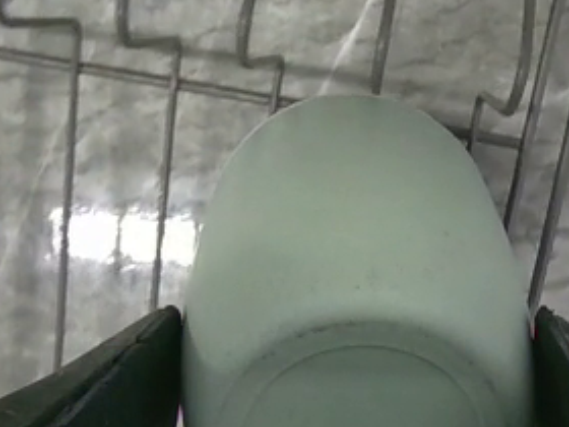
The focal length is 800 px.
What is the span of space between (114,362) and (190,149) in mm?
162

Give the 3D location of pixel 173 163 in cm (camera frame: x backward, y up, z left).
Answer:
(-27.6, 1.7, 3.7)

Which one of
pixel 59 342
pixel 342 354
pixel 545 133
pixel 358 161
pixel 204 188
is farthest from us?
pixel 59 342

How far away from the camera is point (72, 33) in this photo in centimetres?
27.2

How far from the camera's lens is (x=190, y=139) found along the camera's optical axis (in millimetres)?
273

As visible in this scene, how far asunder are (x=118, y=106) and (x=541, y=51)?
0.140 m

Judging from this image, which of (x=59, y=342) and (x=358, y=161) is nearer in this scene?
(x=358, y=161)

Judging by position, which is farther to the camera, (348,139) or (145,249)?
(145,249)

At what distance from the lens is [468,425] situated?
0.377ft

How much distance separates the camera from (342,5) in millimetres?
255

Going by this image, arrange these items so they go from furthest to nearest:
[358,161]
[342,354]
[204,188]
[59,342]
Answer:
[59,342] > [204,188] > [358,161] > [342,354]

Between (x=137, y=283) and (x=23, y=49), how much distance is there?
0.086 meters

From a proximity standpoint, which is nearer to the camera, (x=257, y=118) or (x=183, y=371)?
(x=183, y=371)

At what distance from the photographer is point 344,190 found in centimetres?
13.8

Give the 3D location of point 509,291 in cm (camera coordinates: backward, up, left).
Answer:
(-12.9, -1.3, -3.7)

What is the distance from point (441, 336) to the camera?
112mm

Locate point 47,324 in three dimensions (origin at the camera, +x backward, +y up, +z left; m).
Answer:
(-0.298, -0.040, 0.084)

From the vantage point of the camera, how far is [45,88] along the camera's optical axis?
0.278m

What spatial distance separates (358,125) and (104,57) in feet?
0.419

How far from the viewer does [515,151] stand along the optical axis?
25.5 cm

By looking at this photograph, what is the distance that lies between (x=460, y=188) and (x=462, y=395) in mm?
46

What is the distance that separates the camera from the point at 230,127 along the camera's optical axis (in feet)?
0.884

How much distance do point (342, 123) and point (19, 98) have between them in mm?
146
